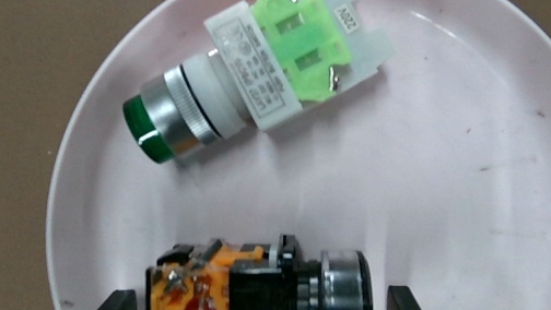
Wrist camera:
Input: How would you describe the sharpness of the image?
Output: Somewhat soft and slightly blurry.
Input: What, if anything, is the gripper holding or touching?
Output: The gripper does not appear to be holding anything.
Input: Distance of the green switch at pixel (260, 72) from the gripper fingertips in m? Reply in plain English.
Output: The distance separating the green switch at pixel (260, 72) from the fingertips is 0.091 m.
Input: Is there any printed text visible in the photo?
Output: Yes, there is.
